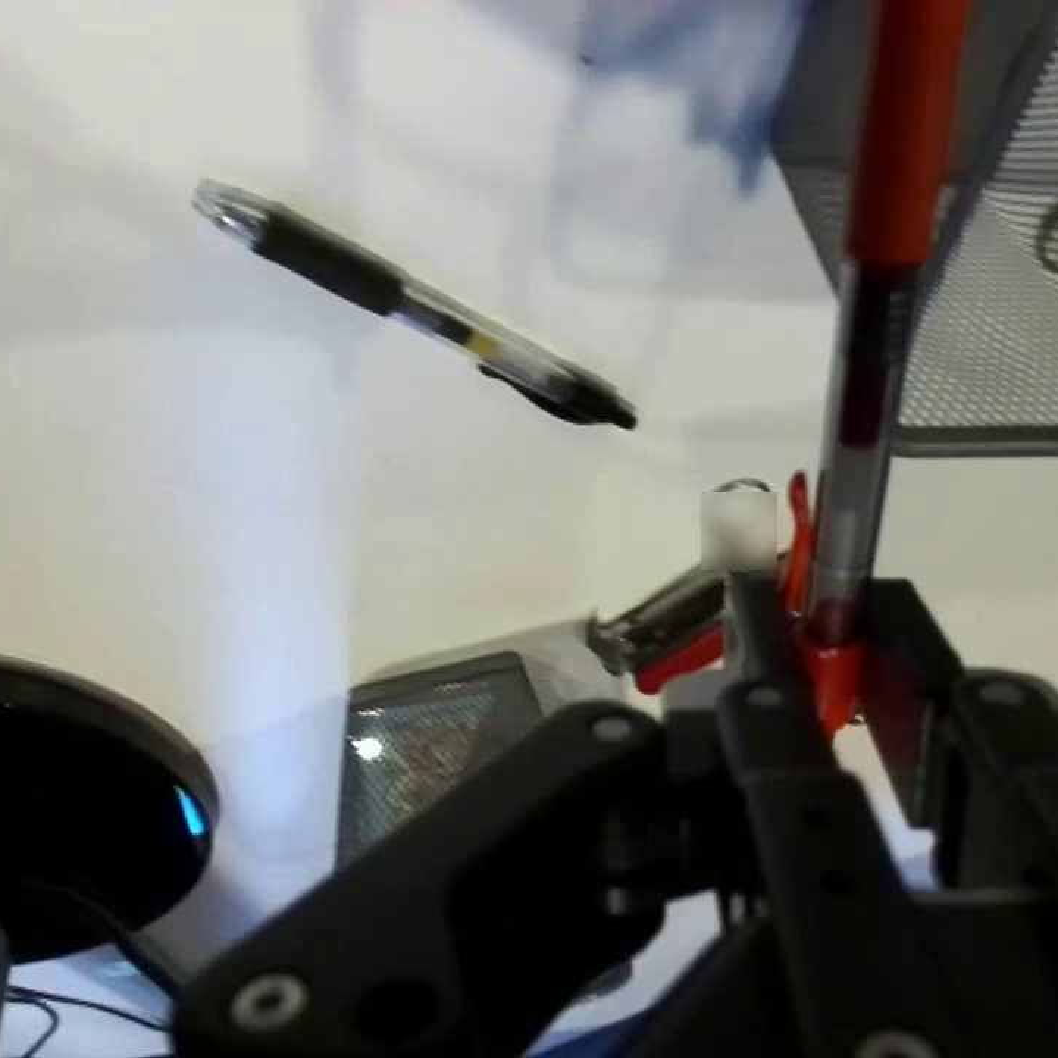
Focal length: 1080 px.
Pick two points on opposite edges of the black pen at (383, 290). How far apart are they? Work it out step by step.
True size: about 14.0 cm
Edge pixels: (196, 189), (634, 427)
Apparent size = sqrt((634 - 196)^2 + (427 - 189)^2) = 498 px
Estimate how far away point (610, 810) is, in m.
0.11
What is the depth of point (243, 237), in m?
0.27
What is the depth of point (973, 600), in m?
0.47
